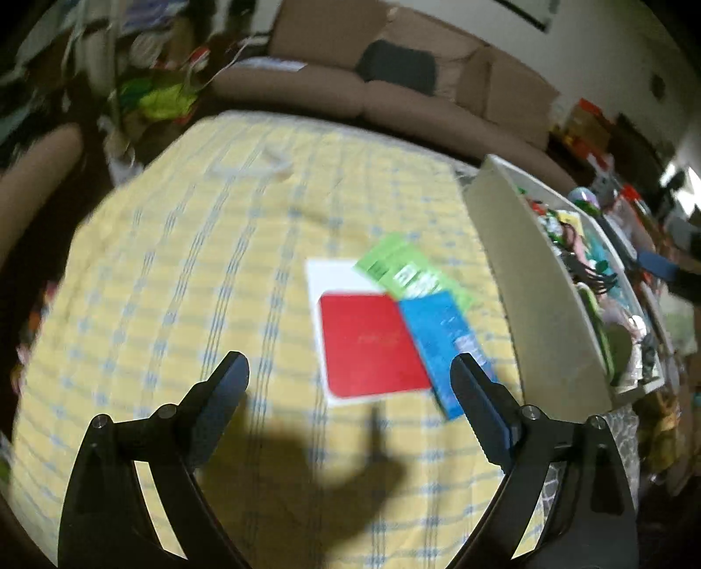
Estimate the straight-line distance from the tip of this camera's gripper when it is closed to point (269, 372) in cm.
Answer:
9.2

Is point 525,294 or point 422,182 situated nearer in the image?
point 525,294

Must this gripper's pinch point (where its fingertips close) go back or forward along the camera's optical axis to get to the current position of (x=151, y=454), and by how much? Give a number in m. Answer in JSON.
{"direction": "back", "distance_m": 0.083}

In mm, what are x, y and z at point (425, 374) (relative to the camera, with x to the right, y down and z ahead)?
(67, 79, 222)

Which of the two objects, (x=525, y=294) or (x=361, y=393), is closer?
(x=361, y=393)

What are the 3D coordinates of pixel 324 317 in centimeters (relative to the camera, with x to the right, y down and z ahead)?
(-2.1, 3.0, 23.2)

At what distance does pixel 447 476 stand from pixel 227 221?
12.68 inches

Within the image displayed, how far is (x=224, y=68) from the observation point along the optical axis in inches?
29.25

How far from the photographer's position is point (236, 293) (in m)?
0.221

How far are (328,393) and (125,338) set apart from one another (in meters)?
0.181

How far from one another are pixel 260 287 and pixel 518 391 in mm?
281

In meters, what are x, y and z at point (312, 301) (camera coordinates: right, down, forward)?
(-0.033, 0.016, 0.240)

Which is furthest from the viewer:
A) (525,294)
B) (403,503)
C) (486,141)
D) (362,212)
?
(486,141)

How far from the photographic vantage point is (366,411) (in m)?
0.193

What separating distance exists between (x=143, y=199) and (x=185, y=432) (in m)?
0.317

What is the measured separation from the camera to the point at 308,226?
0.288 meters

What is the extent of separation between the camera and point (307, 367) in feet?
0.665

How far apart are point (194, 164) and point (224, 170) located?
0.057 metres

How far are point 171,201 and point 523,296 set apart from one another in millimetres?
426

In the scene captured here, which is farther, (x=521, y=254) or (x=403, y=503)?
(x=521, y=254)

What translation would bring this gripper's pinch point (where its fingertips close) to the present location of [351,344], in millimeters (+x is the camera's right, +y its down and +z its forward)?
(2, 16, 93)

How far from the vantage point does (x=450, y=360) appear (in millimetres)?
228

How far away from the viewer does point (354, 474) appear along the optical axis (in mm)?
161

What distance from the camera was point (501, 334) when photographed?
0.887 feet

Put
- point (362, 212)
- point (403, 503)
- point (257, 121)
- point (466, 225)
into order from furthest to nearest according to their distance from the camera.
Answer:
point (257, 121) → point (466, 225) → point (362, 212) → point (403, 503)

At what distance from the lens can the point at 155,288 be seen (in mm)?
205

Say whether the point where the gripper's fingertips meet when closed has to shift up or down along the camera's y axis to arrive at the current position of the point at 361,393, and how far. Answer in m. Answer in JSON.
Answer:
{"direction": "down", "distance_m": 0.052}
